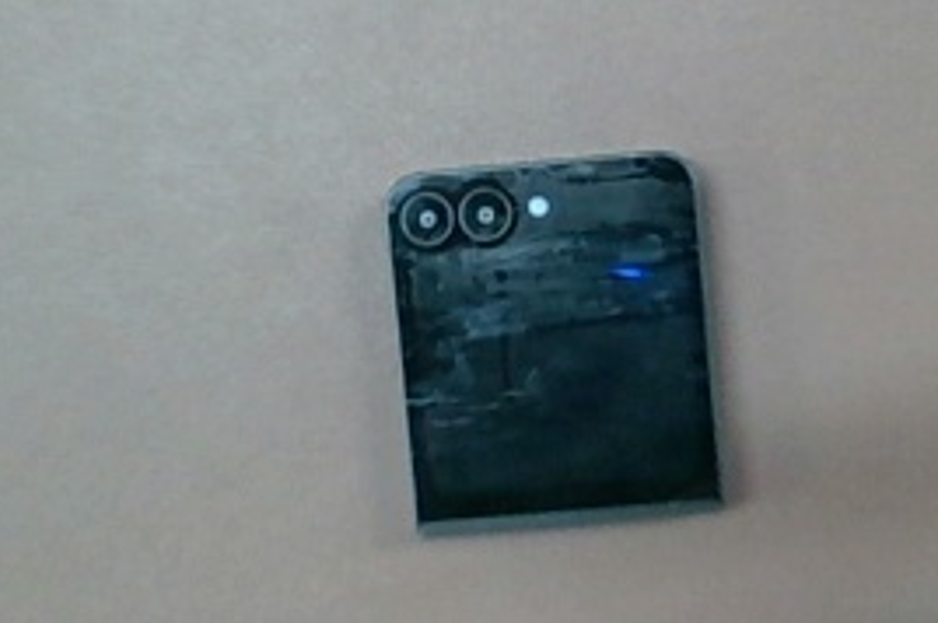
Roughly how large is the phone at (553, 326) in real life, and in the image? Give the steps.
True size ≈ 8.2 cm
Endpoints: (539, 165), (570, 514)
Size in the image = sqrt((570 - 539)^2 + (514 - 165)^2) = 350 px
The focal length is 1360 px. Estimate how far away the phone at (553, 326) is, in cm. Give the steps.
Distance from the camera = focal length * true size / size in the image = 1360 * 8.2 / 350 = 31.9 cm
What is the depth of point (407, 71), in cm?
32.2
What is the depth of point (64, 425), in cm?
33.4
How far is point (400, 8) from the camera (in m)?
0.321
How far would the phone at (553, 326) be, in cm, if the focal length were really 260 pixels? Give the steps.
Distance from the camera = focal length * true size / size in the image = 260 * 8.2 / 350 = 6.1 cm
